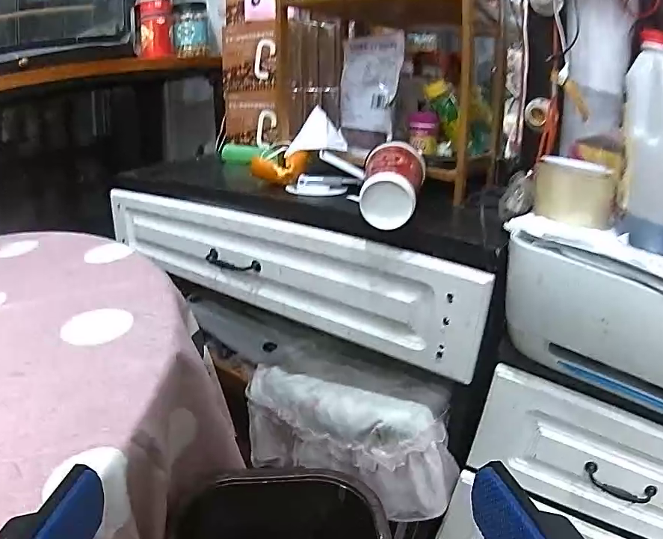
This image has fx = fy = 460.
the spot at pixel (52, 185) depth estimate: 146cm.
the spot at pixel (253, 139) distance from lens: 100cm.
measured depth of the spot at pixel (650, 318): 37cm.
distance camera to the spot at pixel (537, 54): 67cm.
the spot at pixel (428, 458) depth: 60cm.
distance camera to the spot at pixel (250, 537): 45cm.
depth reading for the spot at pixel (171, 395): 32cm.
